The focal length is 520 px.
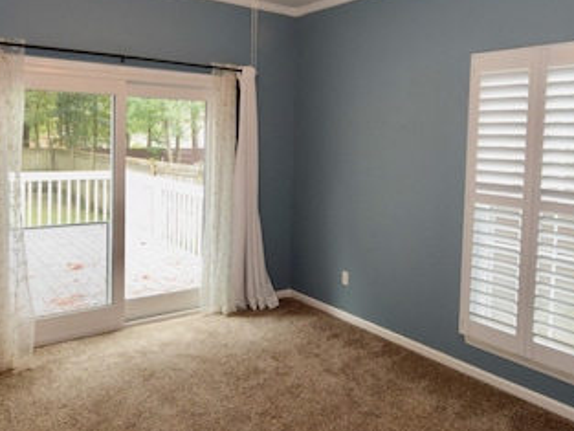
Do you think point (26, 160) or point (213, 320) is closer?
point (26, 160)

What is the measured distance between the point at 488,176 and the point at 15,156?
3.05 m

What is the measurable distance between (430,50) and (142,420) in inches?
117

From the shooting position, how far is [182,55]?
4082 millimetres

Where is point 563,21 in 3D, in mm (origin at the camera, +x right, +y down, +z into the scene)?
(1557, -1105, 2903)

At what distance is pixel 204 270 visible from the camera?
14.7 feet

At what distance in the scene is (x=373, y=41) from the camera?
157 inches

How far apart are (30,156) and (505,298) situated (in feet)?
10.6

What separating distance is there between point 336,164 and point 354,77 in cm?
75

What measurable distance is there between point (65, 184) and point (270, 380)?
6.49 feet

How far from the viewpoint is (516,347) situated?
10.7 feet

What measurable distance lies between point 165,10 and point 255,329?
104 inches

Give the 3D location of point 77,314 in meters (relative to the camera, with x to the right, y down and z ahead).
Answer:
(-1.56, 0.72, 3.89)

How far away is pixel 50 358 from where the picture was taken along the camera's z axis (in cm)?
358

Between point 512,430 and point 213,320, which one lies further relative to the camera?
point 213,320

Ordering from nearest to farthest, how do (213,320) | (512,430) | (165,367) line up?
(512,430), (165,367), (213,320)

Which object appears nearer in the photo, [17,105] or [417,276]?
[17,105]

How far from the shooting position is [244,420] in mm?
2956

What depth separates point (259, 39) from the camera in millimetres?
4492

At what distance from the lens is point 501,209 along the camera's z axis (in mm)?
3253

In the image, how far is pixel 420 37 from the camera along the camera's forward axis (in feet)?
12.0

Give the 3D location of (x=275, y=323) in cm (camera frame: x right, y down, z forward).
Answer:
(-10, 86, 437)

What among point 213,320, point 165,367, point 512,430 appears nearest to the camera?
point 512,430
